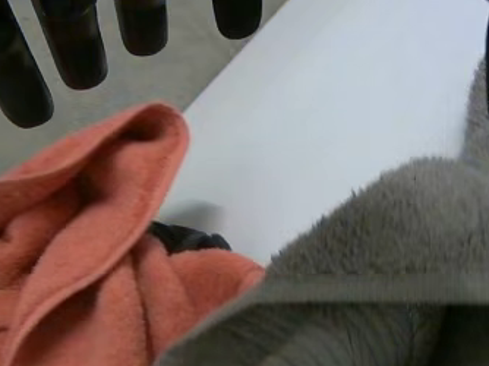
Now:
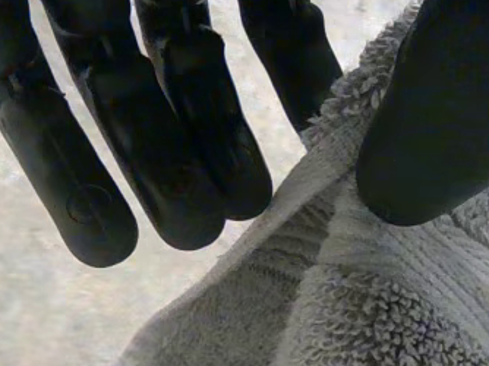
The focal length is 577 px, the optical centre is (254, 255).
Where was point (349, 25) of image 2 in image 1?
out of view
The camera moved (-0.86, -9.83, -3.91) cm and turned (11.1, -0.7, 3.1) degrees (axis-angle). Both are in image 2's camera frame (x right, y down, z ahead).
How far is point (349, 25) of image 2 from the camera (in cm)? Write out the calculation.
Match in image 1: out of view, so can't triangulate
Depth by eye: about 85.6 cm
